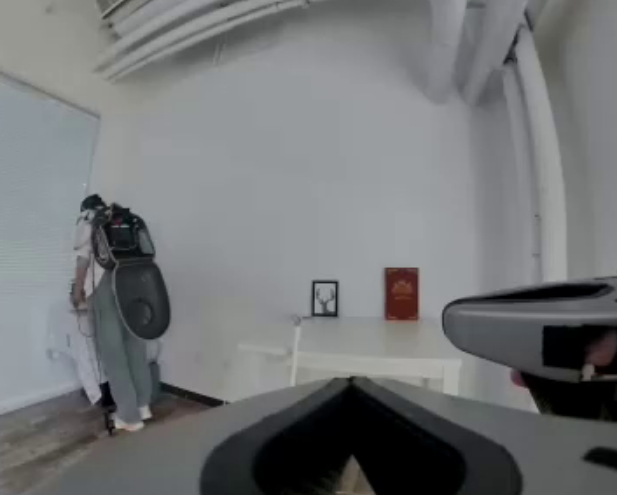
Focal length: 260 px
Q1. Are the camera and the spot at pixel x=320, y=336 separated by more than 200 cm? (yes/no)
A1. No.

